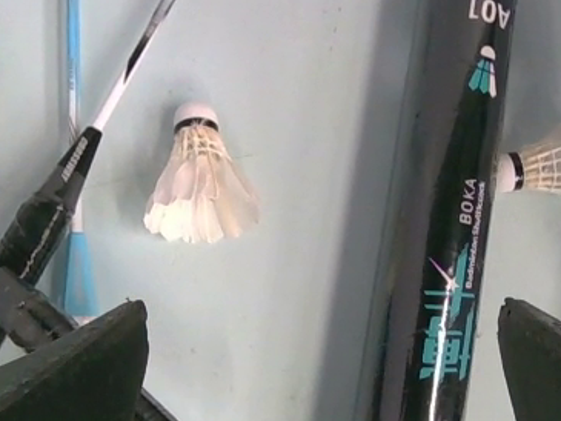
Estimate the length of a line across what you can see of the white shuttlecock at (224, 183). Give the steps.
True size ≈ 5.1 cm
Opposite edges: (167, 166), (255, 193)
Apparent size = sqrt((255 - 167)^2 + (193 - 166)^2) = 92 px
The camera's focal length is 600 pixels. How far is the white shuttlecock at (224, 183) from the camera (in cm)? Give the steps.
Distance from the camera = focal length * true size / apparent size = 600 * 5.1 / 92 = 33.3 cm
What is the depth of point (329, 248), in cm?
39.0
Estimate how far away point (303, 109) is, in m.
0.396
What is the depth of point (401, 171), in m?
0.364
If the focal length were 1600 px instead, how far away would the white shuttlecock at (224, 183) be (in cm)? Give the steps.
Distance from the camera = focal length * true size / apparent size = 1600 * 5.1 / 92 = 88.7 cm
